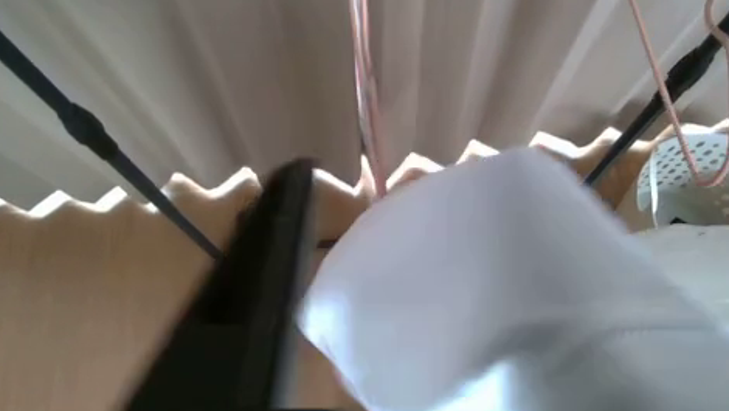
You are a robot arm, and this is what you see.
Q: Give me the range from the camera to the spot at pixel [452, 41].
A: Around 936 mm.
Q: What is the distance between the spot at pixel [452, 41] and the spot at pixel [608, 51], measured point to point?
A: I'd say 393 mm.
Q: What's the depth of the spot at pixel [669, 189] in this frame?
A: It's roughly 1336 mm from the lens.
